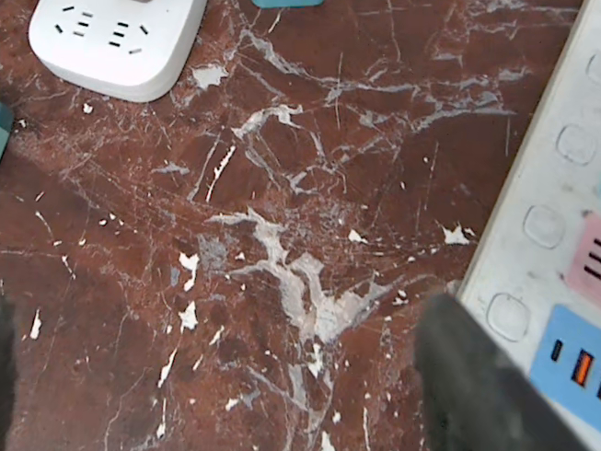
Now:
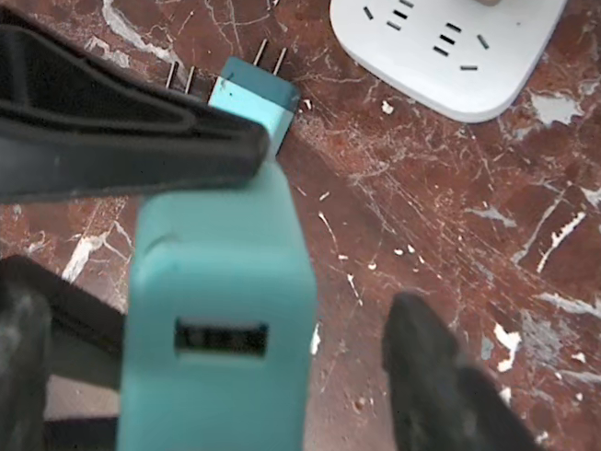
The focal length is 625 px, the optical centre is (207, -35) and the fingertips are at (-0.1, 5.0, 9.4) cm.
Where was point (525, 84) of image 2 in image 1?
[184, 61]
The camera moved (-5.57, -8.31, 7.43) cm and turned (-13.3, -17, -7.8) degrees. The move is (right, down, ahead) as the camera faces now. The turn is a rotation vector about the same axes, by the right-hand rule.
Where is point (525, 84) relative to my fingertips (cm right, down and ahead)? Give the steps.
Match in image 1: (184, 61)
Lens distortion: small
Corrected for the turn = (184, 61) rotated by (13.3, 17, 7.8) degrees = (370, -76)
Disparity in y = -76 − 84 = -160 px
Pixels from centre = -76 − (-35) = -41 px
Depth = (focal length × move down − pixels from centre × move ahead) / disparity = (625 × (-8.31) − (-41) × 7.43) / (-160) = (-5193.75 − (-304.63)) / (-160) = -4889.12 / (-160) = 30.6 cm
Right of the camera ≈ 15.7 cm
Down from the camera ≈ 5.4 cm
From the fingertips = (right, down, depth) − fingertips = (15.7, 5.4, 30.6) − (-0.1, 5.0, 9.4) = (15.8, 0.4, 21.2) cm
If I closed now, would that point be between the fingertips? no
